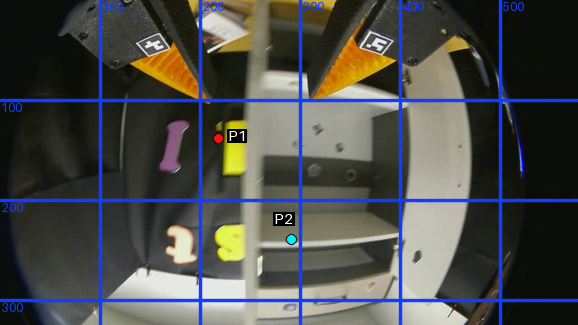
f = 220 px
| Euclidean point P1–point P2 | 67.1 cm. |
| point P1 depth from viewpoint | 96.2 cm. |
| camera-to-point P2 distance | 50.6 cm. |
